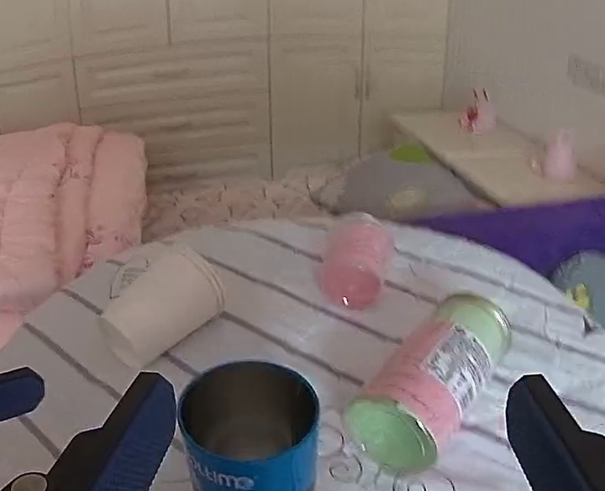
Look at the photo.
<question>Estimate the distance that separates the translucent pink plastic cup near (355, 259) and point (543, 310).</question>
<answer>7.3 in</answer>
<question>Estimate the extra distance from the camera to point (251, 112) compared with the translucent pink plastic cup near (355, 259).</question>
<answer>64.3 in</answer>
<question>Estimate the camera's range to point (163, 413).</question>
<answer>4.3 in</answer>
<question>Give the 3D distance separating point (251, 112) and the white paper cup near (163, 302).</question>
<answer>70.3 in</answer>
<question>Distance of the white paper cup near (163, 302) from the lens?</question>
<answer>15.6 in</answer>
